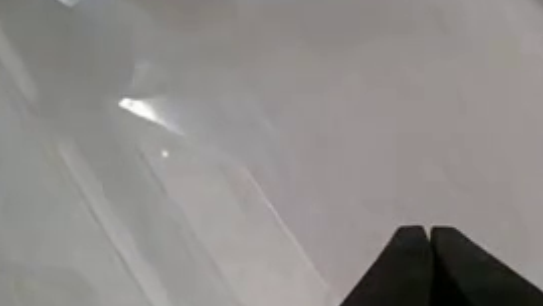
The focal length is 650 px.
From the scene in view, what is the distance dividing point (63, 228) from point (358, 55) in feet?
0.65

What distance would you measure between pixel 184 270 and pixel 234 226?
0.04 meters

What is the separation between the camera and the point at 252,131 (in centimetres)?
38.8

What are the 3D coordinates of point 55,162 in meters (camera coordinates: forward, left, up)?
(0.407, 0.126, -0.005)

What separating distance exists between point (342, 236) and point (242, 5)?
0.521ft

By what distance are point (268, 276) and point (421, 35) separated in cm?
16.7

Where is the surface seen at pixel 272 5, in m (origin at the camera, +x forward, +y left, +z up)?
(0.408, -0.002, 0.092)

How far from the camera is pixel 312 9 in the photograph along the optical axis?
1.319 ft

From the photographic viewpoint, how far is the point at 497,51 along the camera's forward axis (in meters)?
0.37

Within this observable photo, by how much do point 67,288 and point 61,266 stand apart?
13 mm

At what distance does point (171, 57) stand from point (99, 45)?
0.05m

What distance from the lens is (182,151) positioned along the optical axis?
1.290 ft

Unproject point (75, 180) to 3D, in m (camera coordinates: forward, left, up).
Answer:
(0.401, 0.113, -0.016)

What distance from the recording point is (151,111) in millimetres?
404

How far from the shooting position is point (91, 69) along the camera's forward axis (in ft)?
1.38

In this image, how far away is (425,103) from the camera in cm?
37.1

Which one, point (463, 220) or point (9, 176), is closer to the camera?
point (463, 220)

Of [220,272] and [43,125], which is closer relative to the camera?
[220,272]

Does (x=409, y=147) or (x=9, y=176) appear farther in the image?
(x=9, y=176)

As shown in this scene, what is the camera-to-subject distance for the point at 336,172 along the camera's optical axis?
1.218 feet

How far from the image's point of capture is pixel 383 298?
74 mm
